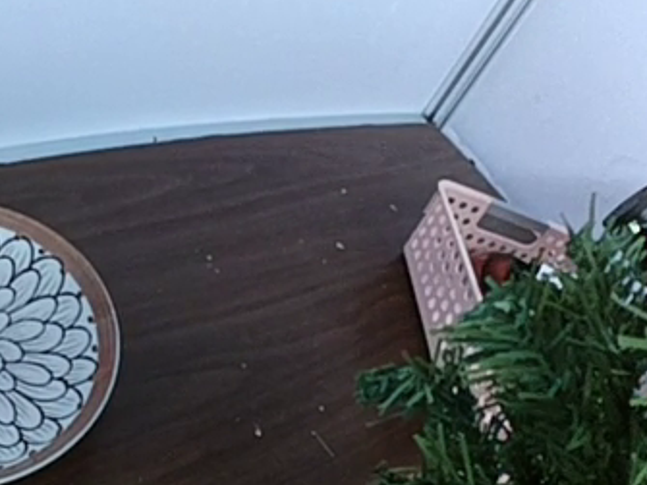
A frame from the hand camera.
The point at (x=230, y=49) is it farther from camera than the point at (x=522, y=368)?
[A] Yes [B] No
[A] Yes
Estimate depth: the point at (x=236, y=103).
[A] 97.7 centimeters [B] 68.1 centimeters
[B] 68.1 centimeters
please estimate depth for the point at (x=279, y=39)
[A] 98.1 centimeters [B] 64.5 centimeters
[B] 64.5 centimeters
